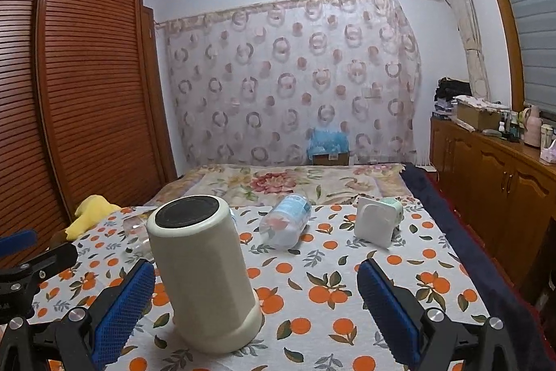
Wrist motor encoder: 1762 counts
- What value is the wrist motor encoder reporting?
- The wrist motor encoder reads 1762 counts.
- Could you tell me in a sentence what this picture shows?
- A robot gripper with blue pads faces a tall cream-coloured container on a table covered with an orange-fruit-patterned cloth, with a plastic bottle and other items behind it in a room with wooden cabinets.
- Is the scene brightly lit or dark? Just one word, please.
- Bright
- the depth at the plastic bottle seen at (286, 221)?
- 33.1 cm
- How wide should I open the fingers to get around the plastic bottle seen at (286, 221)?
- 5.5 cm
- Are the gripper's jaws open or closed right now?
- The gripper is open.
